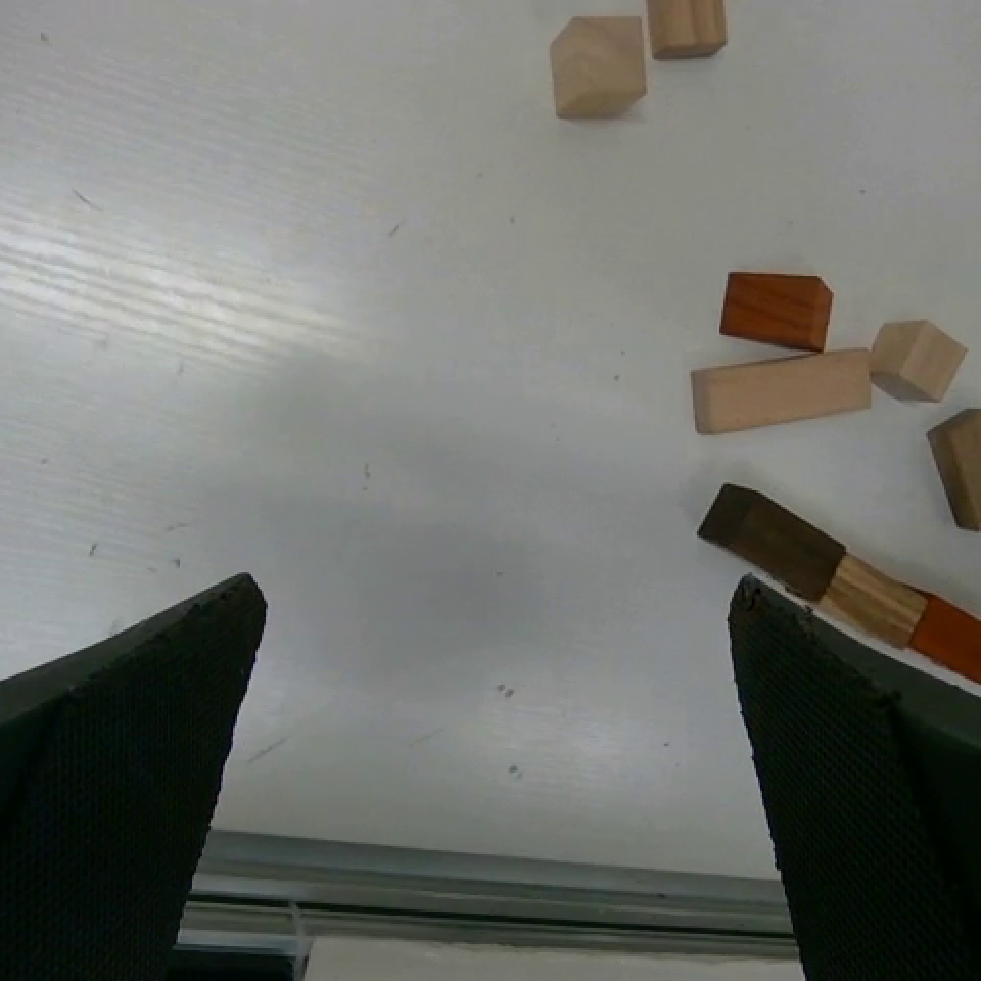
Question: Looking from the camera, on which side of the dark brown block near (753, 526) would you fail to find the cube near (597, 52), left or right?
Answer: right

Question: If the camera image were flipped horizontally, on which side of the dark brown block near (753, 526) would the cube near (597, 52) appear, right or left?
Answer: right

